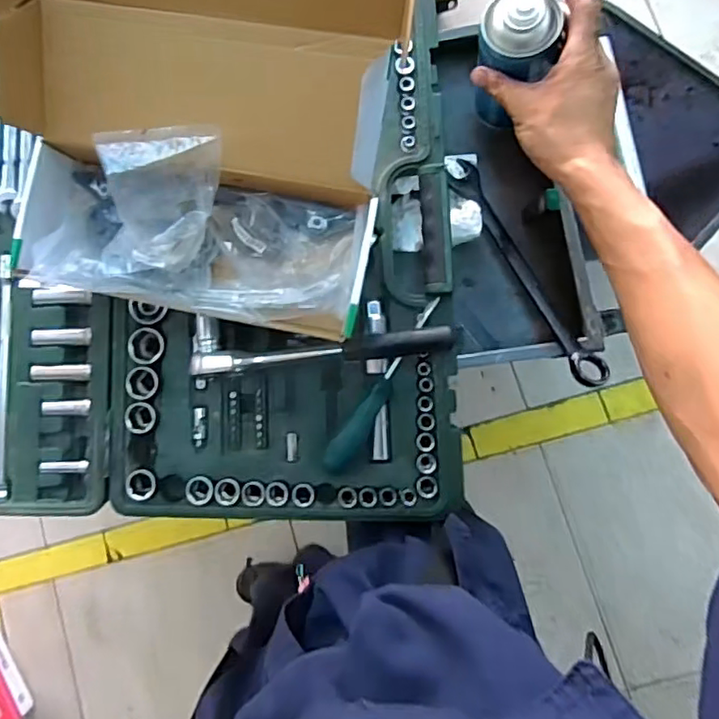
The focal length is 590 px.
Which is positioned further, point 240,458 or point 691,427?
point 240,458

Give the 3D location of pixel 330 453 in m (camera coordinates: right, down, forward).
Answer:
(-0.030, 0.079, 0.559)

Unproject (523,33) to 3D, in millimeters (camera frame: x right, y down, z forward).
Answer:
(132, -265, 450)

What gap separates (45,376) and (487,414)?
107.3 centimetres

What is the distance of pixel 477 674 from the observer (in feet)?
1.288

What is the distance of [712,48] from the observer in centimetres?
139.0

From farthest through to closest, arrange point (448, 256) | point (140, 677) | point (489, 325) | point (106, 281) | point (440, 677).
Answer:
point (140, 677) > point (489, 325) > point (448, 256) > point (106, 281) > point (440, 677)

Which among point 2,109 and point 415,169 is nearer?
point 2,109

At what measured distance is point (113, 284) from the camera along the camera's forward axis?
1.648 ft

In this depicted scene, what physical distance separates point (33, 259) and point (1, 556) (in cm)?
123.1

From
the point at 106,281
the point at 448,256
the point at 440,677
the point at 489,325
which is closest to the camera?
the point at 440,677

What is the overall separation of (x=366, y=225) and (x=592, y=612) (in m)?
1.211

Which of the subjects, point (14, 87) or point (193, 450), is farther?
point (193, 450)

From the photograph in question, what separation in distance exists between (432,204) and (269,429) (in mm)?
268

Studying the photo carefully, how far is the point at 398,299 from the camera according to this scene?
573 millimetres

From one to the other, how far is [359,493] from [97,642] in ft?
3.826

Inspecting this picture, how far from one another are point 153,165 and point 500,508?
1.240 meters

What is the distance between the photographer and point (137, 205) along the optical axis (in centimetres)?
45.1

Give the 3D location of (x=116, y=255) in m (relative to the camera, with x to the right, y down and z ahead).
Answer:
(-0.220, -0.095, 0.498)

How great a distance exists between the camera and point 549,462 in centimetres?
143.6

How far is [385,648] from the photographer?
0.400 metres

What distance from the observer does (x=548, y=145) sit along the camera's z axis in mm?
459

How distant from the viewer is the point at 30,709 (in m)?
1.390
